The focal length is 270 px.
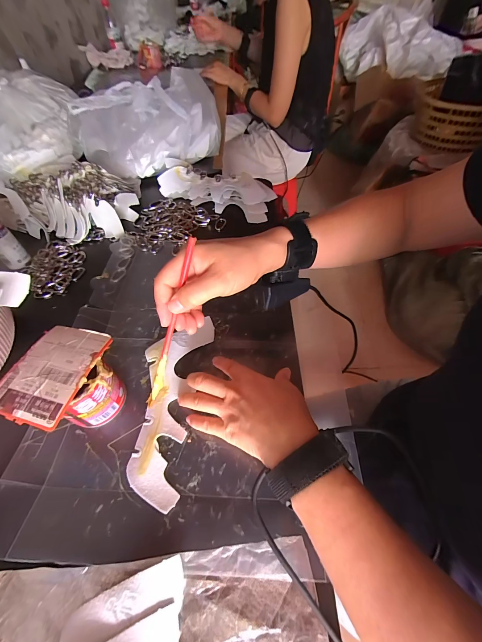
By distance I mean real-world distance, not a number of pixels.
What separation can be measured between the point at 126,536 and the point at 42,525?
0.262 feet

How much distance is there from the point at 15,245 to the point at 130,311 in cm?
23.5

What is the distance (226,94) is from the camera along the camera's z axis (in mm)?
1083

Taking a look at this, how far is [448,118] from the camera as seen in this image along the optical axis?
1.38 meters

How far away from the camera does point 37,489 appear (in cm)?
26.8

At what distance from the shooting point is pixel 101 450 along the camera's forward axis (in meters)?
0.29

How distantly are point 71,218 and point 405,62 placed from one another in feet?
8.95

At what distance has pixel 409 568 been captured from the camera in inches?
6.31

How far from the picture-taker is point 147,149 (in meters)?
0.58

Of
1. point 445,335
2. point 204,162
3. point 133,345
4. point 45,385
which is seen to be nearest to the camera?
point 45,385

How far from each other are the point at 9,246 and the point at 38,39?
1.04 metres

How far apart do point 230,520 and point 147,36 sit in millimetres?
2073

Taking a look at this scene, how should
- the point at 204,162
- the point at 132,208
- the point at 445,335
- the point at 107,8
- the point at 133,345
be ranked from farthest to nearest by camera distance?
1. the point at 107,8
2. the point at 445,335
3. the point at 204,162
4. the point at 132,208
5. the point at 133,345

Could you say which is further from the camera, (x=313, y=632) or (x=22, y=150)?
(x=22, y=150)

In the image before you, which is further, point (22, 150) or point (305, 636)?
point (22, 150)

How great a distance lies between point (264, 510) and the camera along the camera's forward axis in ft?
0.83

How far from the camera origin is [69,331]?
0.30m

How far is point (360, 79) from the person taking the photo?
2.01m

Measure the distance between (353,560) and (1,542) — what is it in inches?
11.36

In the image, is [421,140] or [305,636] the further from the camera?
[421,140]

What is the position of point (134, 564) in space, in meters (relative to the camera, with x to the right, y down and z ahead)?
(-0.091, 0.208, 0.231)

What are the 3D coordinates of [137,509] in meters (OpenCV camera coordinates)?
(-0.097, 0.178, 0.255)

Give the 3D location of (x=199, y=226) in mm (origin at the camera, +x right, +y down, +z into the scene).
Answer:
(-78, -178, 511)
